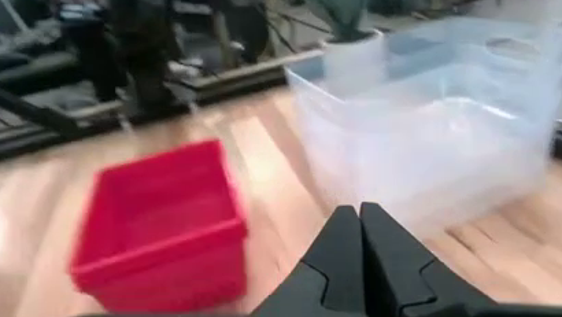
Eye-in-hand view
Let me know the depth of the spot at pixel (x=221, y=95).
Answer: 75.7 centimetres
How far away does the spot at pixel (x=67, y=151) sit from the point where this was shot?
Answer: 68.9 centimetres
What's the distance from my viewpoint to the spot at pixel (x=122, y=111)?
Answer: 74.0 centimetres
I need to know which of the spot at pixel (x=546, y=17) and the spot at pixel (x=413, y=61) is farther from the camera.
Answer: the spot at pixel (x=546, y=17)
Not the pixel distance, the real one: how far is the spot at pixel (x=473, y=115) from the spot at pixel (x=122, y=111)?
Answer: 58.7 centimetres
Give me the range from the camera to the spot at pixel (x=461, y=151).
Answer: 31.9 centimetres
